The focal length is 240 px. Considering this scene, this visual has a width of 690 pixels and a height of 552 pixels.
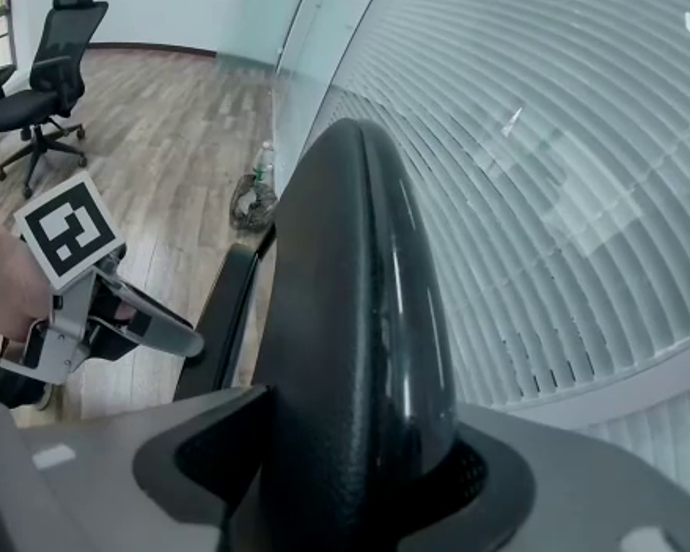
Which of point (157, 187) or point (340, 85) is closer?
point (340, 85)

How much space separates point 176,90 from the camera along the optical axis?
78.74 inches

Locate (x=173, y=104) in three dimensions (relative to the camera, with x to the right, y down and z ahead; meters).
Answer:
(-1.732, -1.766, 1.790)

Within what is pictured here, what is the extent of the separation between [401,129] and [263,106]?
110.07 inches

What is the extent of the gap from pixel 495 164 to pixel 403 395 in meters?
0.345

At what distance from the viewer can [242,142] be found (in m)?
1.788

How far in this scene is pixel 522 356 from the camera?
0.248 meters

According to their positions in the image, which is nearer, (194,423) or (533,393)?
(194,423)

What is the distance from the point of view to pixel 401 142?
466 millimetres

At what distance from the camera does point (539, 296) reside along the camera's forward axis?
234 mm

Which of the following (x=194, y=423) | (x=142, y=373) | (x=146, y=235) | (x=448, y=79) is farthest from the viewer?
(x=146, y=235)

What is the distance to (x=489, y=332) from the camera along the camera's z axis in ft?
0.955

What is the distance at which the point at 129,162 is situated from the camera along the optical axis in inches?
46.63

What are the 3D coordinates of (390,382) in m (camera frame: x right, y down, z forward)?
(0.014, 0.031, 0.066)

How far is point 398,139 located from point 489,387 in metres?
0.496

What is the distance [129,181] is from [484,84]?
178.4 cm

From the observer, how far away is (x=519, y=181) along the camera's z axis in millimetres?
252
